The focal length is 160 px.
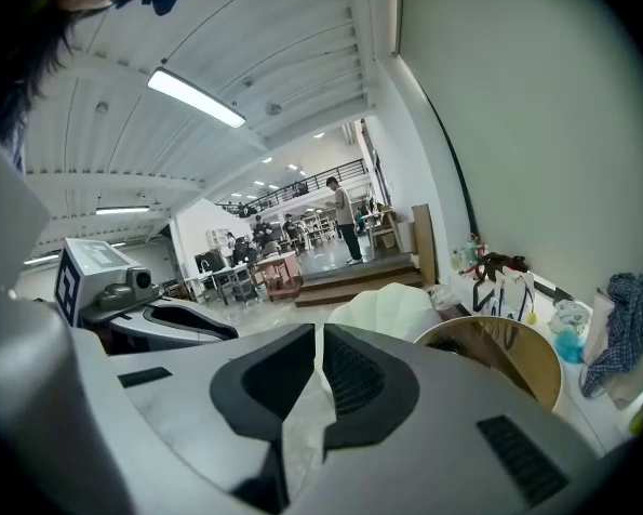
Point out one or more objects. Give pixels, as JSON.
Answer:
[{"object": "table", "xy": [583, 403]}]

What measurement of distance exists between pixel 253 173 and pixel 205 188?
4.450ft

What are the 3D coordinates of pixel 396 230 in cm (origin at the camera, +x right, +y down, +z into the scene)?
(118.3, -41.0, 245.8)

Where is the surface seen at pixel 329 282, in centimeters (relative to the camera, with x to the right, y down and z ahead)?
(11.7, 39.4, 253.4)

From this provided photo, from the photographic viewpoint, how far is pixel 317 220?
418.0cm

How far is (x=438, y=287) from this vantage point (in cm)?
120.2

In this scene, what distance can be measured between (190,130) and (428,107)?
2.79 meters

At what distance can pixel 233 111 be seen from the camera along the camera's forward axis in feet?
4.17

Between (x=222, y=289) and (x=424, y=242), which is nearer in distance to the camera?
(x=424, y=242)

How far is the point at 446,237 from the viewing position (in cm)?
121.4

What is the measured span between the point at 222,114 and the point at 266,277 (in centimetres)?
253.9

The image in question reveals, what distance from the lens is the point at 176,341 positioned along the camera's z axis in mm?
88

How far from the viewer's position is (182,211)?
3.48m

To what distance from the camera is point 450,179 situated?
1.09 meters

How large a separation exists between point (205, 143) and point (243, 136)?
0.65 meters

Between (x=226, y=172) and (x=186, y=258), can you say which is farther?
(x=186, y=258)

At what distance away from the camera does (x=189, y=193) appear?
318.2 centimetres
